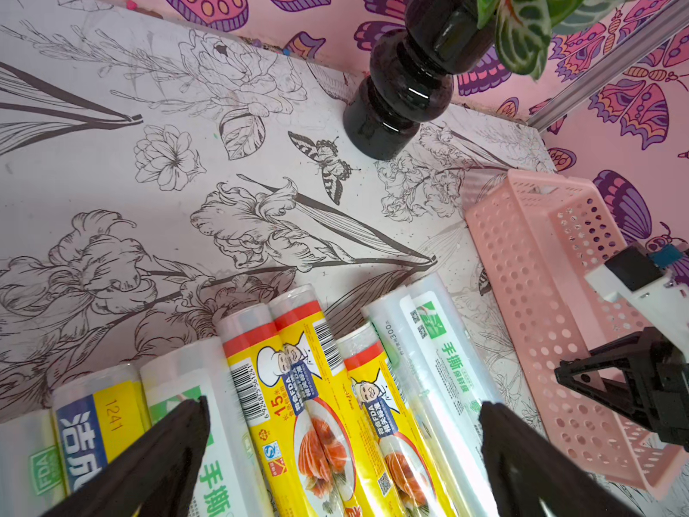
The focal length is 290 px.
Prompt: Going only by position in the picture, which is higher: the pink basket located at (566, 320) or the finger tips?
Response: the pink basket located at (566, 320)

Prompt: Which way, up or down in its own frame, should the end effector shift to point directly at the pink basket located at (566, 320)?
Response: down

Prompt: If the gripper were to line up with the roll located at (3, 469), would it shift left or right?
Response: left

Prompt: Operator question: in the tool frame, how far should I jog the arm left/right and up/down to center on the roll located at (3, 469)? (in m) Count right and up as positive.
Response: (-0.154, -0.053)

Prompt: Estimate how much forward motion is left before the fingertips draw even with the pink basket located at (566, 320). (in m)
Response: 0.188

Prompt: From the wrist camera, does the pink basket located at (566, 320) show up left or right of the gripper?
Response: right

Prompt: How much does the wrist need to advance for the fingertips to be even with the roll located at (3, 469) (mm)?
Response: 13

